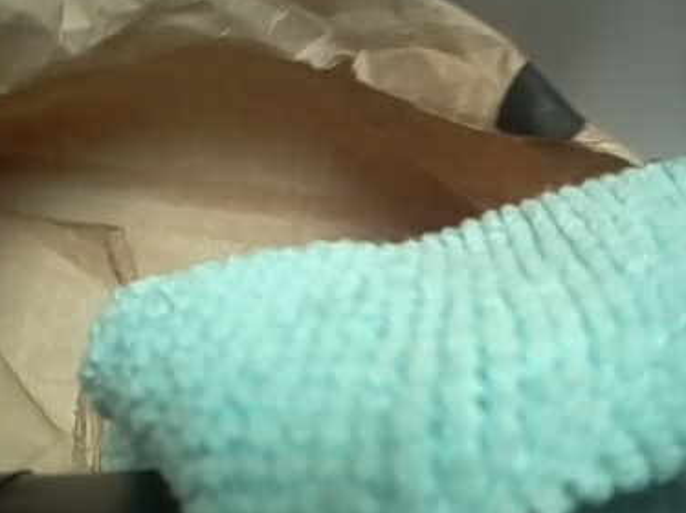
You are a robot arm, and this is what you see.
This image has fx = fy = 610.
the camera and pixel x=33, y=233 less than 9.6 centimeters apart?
No
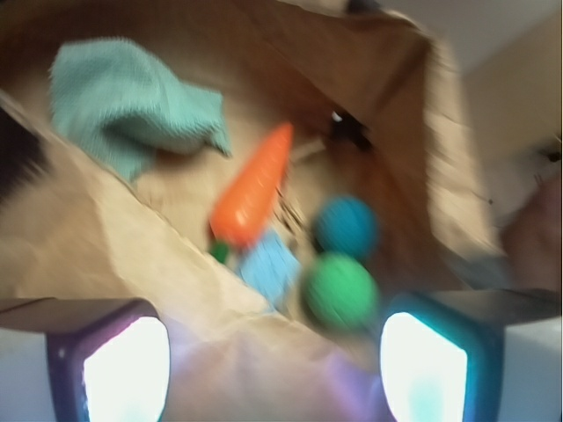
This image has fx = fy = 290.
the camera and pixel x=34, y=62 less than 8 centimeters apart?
No
